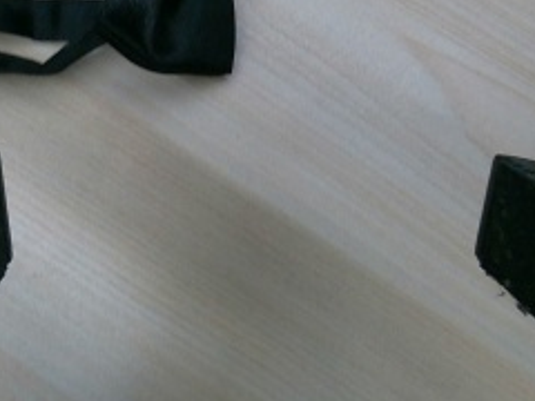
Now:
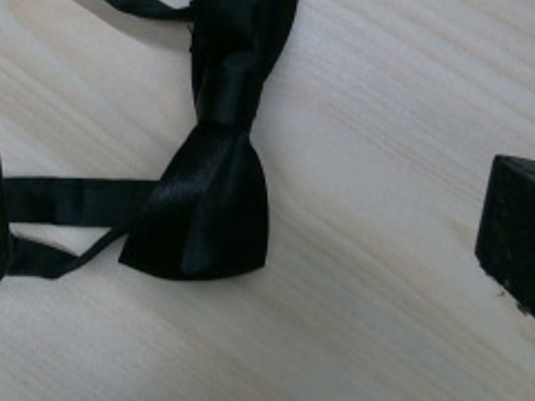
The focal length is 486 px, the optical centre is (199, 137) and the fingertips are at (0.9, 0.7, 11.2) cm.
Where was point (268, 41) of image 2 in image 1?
out of view
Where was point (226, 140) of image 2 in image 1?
out of view
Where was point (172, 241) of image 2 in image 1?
[141, 33]
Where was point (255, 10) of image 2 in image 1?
out of view
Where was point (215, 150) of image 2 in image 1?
out of view
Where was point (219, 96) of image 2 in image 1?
out of view
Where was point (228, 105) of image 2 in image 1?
out of view
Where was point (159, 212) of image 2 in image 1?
[120, 4]
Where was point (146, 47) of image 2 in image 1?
out of view
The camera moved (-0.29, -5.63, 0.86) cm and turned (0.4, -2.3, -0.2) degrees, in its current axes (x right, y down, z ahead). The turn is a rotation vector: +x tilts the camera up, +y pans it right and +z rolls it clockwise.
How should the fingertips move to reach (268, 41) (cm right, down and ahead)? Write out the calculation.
Same point in image 1: out of view, so can't triangulate
Depth ≈ 14.1 cm
Right of the camera = (x − centre x) × depth / focal length = (268 − 199) × 14.1 / 486 = 2.0 cm
Down from the camera = (y − centre y) × depth / focal length = (41 − 137) × 14.1 / 486 = -2.8 cm
Offset = (right, down, depth) − fingertips = (2.0, -2.8, 14.1) − (0.9, 0.7, 11.2) = (1.1, -3.5, 2.9) cm
Between the fingers? no
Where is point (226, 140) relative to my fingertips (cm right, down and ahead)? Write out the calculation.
Same point in image 1: out of view, so can't triangulate
Depth ≈ 13.0 cm
Right of the camera = (x − centre x) × depth / focal length = (226 − 199) × 13.0 / 486 = 0.7 cm
Down from the camera = (y − centre y) × depth / focal length = (140 − 137) × 13.0 / 486 = 0.1 cm
Offset = (right, down, depth) − fingertips = (0.7, 0.1, 13.0) − (0.9, 0.7, 11.2) = (-0.2, -0.6, 1.8) cm
Between the fingers? no
